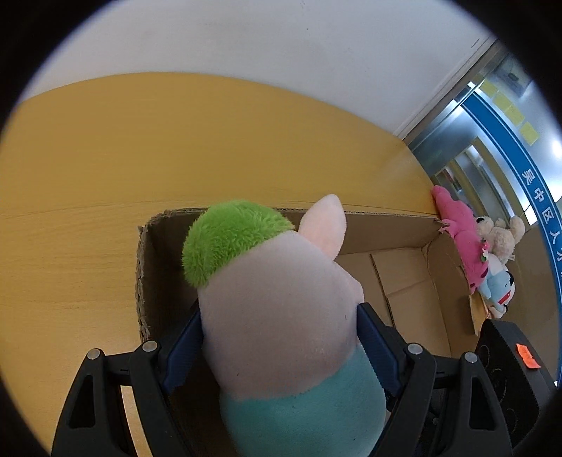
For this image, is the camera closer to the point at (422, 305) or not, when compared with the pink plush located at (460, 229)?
Yes
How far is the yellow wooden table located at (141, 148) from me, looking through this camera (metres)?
Around 0.201 meters
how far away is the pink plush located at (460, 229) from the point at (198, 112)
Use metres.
Around 0.597 meters
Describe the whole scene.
A black gripper is around a plush toy with green, pale pink and teal parts, at an open cardboard box on a wooden surface. More soft toys sit beyond the box on the right, including a bright pink one. A blue banner with white writing is behind them.
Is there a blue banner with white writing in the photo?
Yes, on the right side.
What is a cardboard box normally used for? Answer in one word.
Storage
